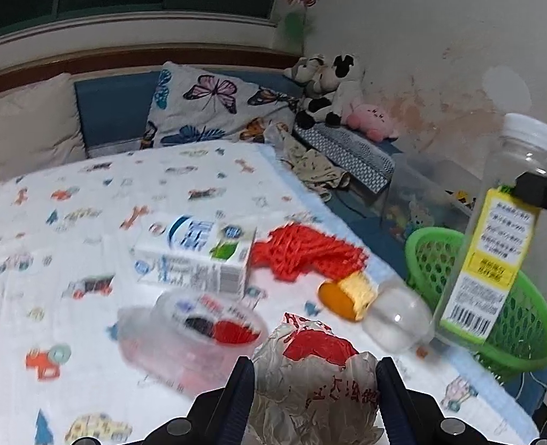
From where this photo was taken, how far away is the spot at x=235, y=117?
1220 millimeters

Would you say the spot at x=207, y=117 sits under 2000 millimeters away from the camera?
yep

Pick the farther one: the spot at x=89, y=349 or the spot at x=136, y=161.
the spot at x=136, y=161

